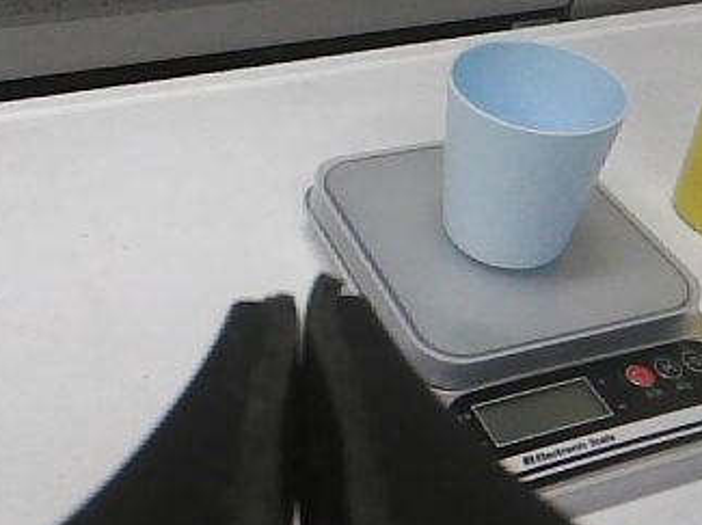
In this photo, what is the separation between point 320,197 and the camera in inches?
20.34

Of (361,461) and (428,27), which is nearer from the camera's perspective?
(361,461)

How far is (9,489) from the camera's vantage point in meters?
0.414

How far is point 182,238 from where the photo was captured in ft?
1.750

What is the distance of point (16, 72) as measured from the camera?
1.995 feet

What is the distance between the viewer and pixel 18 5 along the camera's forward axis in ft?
1.875

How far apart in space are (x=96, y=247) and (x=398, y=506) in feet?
1.522

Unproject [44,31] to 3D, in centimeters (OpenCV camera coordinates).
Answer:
(-17.8, -13.3, 59.7)

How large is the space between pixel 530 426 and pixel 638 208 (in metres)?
0.196

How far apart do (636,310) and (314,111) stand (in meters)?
0.242

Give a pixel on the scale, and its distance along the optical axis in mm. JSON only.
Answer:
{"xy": [556, 325], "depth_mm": 461}

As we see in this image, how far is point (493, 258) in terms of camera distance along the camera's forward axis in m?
0.479

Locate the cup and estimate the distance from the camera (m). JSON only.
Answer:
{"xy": [528, 156], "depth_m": 0.430}

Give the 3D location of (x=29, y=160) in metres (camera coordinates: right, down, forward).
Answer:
(-0.176, -0.055, 0.569)

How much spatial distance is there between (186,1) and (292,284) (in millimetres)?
215

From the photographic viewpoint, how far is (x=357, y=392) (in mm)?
98

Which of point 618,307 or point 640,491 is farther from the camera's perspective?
point 618,307

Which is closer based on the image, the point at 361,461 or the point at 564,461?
the point at 361,461

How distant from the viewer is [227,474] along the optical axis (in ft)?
0.272
